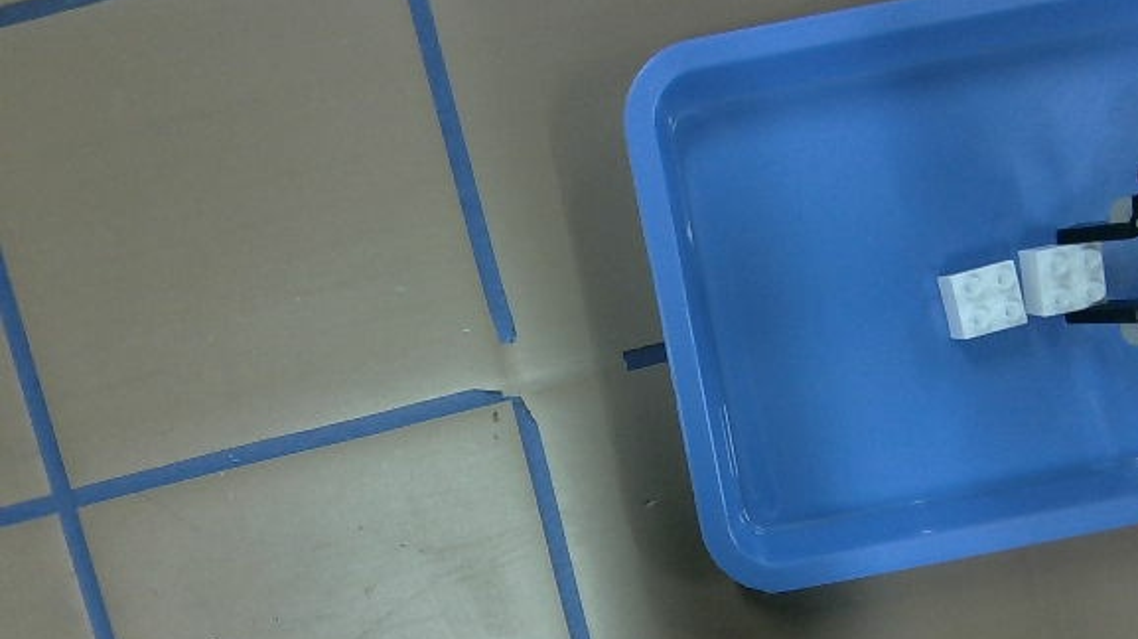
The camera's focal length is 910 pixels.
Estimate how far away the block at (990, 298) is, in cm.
42.5
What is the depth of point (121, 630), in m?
0.474
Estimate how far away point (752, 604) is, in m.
0.476
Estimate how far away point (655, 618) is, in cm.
47.6
